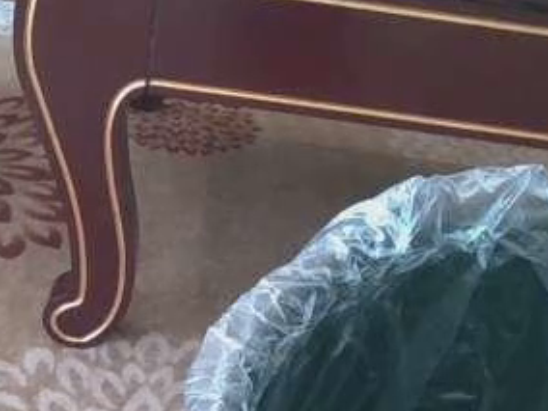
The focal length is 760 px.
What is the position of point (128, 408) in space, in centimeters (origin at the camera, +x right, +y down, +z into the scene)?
(-14.9, 20.8, 75.4)

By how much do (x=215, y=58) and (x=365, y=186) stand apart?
2.198 ft

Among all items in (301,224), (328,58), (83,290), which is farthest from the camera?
(301,224)

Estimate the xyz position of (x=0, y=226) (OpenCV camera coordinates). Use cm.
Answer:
(-37.0, 2.8, 99.8)

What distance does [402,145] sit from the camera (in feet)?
4.874

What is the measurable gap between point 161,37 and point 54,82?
105 millimetres

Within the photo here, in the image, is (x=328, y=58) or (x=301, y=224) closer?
(x=328, y=58)

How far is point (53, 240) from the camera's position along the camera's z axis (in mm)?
993

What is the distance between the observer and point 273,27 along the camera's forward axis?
2.179 ft

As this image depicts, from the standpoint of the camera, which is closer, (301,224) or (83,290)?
(83,290)

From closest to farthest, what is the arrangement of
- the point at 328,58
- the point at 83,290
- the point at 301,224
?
the point at 328,58, the point at 83,290, the point at 301,224

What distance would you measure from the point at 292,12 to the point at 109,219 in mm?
265

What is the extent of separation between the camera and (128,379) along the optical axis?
2.596 ft

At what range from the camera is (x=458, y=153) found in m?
1.476

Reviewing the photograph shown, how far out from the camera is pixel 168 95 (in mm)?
687

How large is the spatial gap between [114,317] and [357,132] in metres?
0.812

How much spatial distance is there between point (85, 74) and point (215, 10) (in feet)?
0.419

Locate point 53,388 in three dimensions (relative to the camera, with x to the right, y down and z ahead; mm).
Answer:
(-228, 190, 754)

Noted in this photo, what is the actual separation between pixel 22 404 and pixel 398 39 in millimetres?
492

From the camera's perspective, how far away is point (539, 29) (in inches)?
26.71

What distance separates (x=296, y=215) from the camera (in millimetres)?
1177

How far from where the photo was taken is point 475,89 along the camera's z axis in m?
0.702
